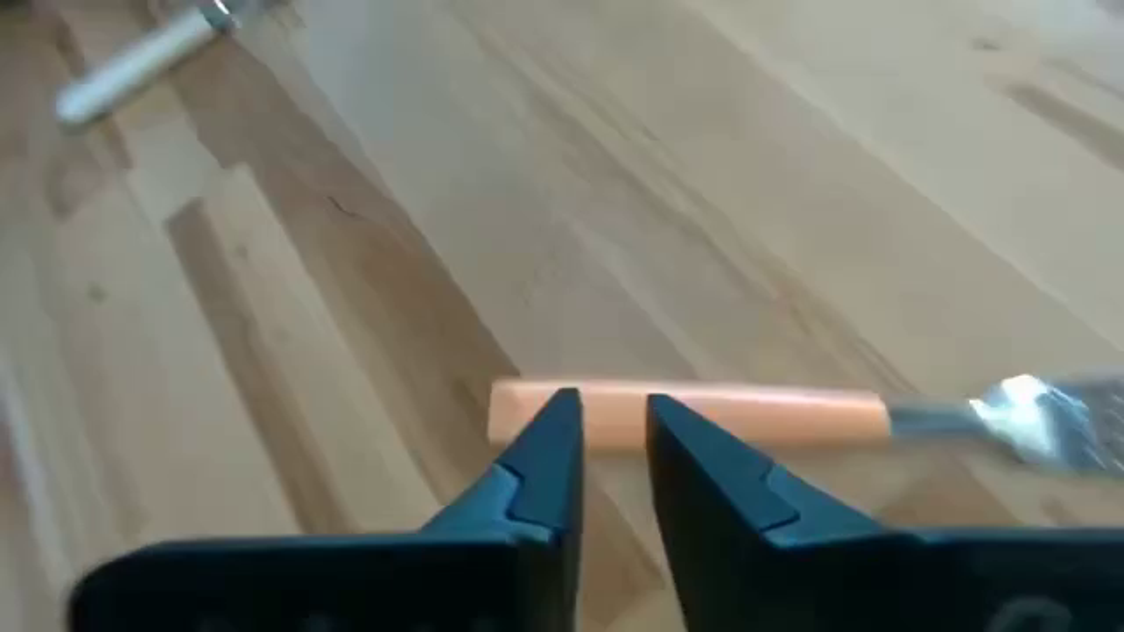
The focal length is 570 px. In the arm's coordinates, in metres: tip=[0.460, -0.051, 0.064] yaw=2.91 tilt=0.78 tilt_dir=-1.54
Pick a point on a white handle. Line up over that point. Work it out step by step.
White handle: at (92, 95)
Going straight down, the gripper lands at: (663, 460)
Gap right in the picture ≈ -0.261 m
Gap up in the picture ≈ 0.176 m
Picture right, in the arm's axes = (cos(yaw), sin(yaw)) = (cos(2.91), sin(2.91)) = (-0.973, 0.230)
Picture up, in the arm's axes = (-sin(yaw), cos(yaw)) = (-0.230, -0.973)
Move = gap right × picture right + gap up × picture up = -0.261 × (-0.973, 0.230) + 0.176 × (-0.230, -0.973) = (0.213, -0.231) m
New position = tip + move = (0.460, -0.051) + (0.213, -0.231) = (0.673, -0.282) m
Distance to move = √(0.213² + (-0.231)²) = 0.314 m
Lined up before the move (within 0.02 m)? 0.314 ≥ 0.02, so no
